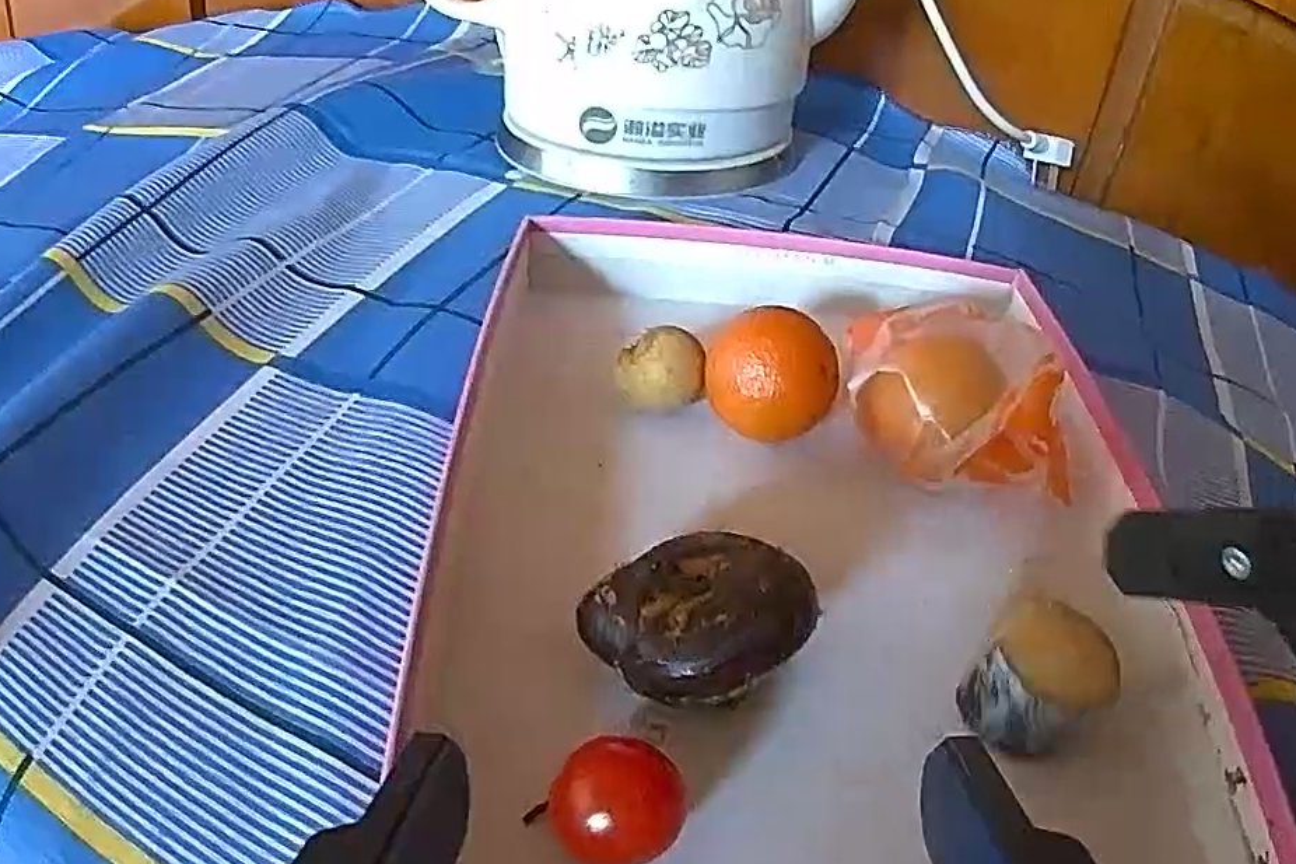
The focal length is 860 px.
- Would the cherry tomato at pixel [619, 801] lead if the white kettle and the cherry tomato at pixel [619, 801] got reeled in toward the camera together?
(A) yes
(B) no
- A
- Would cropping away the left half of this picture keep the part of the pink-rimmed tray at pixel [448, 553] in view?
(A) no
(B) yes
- A
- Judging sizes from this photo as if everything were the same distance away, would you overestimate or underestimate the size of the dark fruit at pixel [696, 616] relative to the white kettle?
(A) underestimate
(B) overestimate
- B
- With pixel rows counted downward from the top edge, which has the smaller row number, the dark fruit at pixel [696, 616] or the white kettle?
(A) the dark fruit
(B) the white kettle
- B
